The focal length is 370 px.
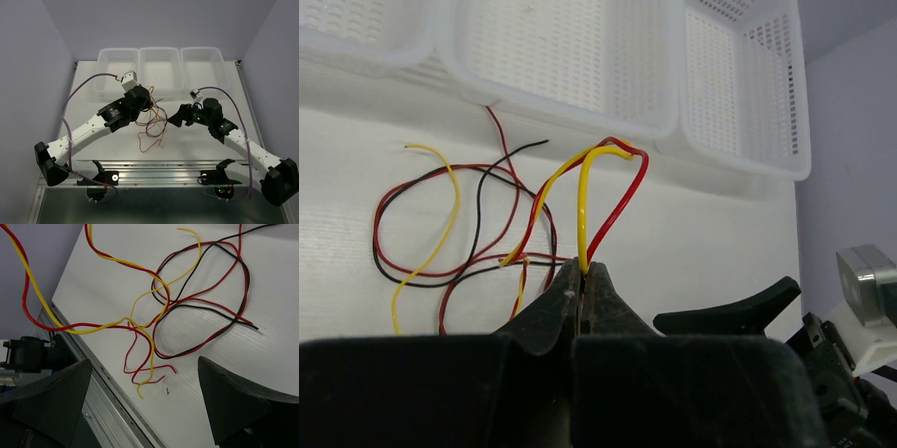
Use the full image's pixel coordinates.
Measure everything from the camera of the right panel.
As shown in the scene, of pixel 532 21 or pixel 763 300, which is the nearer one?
pixel 763 300

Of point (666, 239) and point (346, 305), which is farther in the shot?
point (666, 239)

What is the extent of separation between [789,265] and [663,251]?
307 mm

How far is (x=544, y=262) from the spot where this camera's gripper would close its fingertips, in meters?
0.283

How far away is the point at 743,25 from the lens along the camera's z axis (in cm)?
64.9

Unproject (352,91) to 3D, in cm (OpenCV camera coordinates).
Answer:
(-23.8, -13.2, 34.7)

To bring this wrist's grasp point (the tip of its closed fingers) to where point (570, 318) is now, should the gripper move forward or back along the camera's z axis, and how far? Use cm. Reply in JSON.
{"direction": "back", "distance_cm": 6.1}

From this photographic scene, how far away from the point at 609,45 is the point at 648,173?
0.186m

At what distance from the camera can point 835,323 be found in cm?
25.4

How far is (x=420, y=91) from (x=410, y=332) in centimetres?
24.5

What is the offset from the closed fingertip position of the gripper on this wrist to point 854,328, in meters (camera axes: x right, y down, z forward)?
(0.172, 0.049, 0.087)

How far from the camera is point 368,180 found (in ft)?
1.131

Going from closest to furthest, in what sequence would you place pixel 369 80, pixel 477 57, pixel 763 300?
pixel 763 300
pixel 369 80
pixel 477 57

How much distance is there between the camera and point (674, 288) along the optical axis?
523 millimetres

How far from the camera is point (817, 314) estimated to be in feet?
2.294

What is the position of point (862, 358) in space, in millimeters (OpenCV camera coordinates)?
(159, 79, 219)

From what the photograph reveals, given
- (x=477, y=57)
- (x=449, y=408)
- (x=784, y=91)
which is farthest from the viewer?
(x=784, y=91)

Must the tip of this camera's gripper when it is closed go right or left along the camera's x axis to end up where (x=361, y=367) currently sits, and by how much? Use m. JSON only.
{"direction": "left", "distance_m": 0.016}

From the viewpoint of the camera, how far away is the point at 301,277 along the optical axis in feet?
1.017

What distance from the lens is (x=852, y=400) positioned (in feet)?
0.612

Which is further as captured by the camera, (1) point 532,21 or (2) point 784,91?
(2) point 784,91

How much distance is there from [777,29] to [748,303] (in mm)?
535

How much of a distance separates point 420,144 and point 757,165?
0.417 meters

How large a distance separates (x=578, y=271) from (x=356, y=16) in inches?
15.38

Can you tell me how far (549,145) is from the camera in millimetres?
449

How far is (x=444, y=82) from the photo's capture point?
0.394m

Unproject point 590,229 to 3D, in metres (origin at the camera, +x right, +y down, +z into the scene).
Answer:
(-0.013, 0.000, 0.464)
